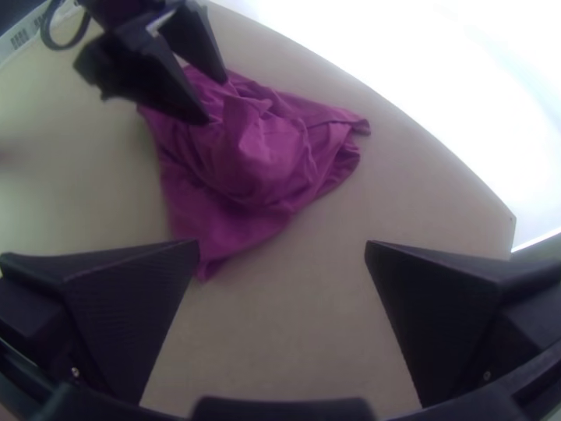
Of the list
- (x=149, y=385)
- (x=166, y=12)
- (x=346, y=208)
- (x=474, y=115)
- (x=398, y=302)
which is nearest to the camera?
(x=398, y=302)

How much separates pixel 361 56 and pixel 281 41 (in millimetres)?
250

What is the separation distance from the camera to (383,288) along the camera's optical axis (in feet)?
0.30

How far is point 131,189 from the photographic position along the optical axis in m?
0.31

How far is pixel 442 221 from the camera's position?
14.20 inches

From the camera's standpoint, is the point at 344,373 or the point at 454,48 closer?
the point at 344,373

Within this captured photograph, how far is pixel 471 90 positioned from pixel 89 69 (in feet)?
2.25

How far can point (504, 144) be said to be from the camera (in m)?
0.48

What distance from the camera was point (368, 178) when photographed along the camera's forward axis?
1.203 feet

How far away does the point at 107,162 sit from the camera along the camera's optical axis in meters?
0.32

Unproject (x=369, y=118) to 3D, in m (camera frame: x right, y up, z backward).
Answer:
(0.149, 0.151, -0.410)

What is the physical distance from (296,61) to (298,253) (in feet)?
1.13

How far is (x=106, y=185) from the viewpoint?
0.31 metres

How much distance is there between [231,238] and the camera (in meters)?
0.28

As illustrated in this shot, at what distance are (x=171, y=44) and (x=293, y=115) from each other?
0.19m

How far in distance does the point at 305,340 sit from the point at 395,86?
60.9 centimetres

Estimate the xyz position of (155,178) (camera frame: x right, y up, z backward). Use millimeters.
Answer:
(-164, 38, -323)

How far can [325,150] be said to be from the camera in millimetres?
337

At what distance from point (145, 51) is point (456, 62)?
24.58 inches

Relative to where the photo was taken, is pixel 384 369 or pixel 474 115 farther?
pixel 474 115

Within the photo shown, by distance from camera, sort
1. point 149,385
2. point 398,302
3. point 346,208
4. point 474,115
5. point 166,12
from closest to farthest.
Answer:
point 398,302 < point 166,12 < point 149,385 < point 346,208 < point 474,115

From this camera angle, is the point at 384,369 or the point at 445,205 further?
the point at 445,205

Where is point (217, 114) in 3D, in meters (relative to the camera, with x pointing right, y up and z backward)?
(-0.087, 0.130, -0.344)
